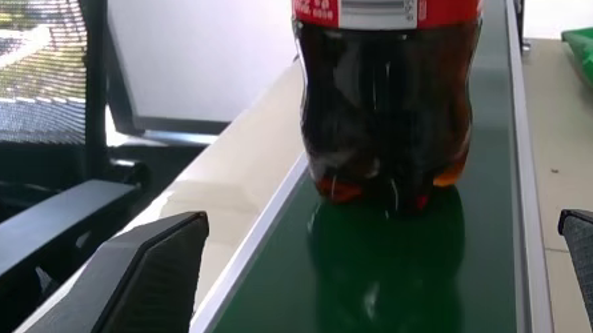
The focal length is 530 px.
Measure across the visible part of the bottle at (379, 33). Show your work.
Physical size ≈ 5.5 cm
Opposite edges: (295, 33), (479, 33)
Size in the image = 479 - 295 = 184 px
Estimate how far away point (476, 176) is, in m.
0.201
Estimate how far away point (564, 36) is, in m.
0.527
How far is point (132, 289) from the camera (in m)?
0.069
